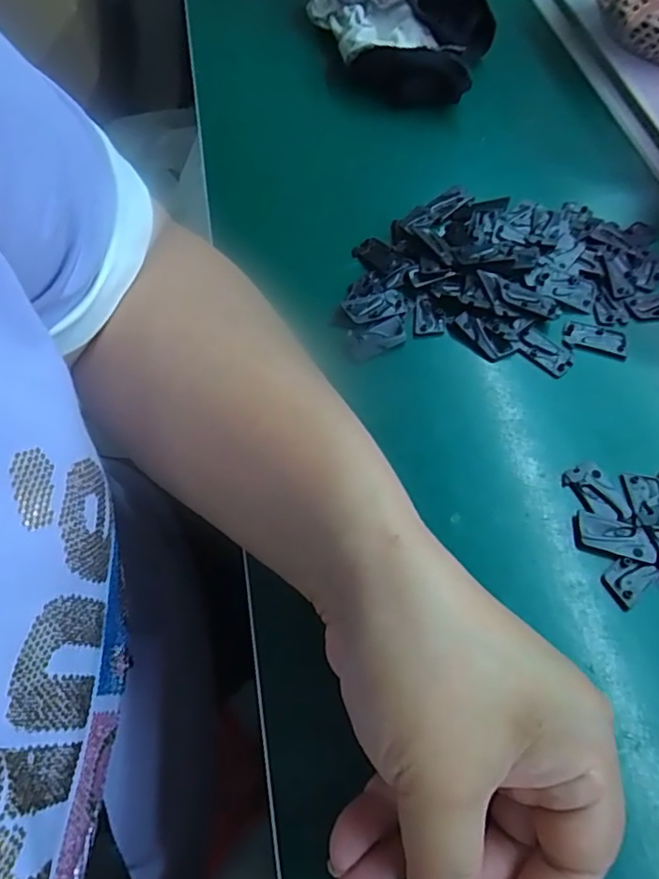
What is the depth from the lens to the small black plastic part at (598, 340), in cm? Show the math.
Edge pixels: (563, 331), (626, 347)
True size across the line of sight: about 3.6 cm
Size in the image = sqrt((626 - 563)^2 + (347 - 331)^2) = 65 px
Focal length: about 590 px
Distance = focal length * true size / size in the image = 590 * 3.6 / 65 = 32.7 cm
